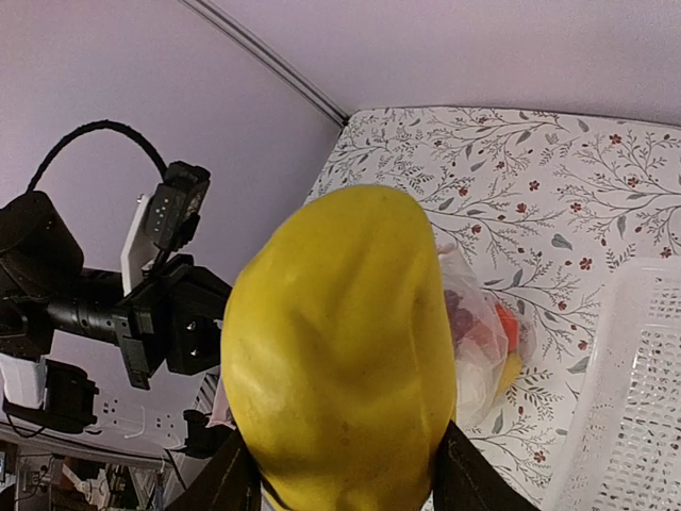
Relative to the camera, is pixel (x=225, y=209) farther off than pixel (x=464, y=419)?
Yep.
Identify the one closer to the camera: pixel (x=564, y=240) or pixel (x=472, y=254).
Pixel (x=564, y=240).
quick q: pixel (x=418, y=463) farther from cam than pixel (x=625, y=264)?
Nope.
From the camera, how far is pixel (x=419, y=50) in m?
0.53 m.
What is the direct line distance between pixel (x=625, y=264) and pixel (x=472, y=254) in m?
0.24 m.
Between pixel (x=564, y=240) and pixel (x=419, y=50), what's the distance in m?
0.38 m.
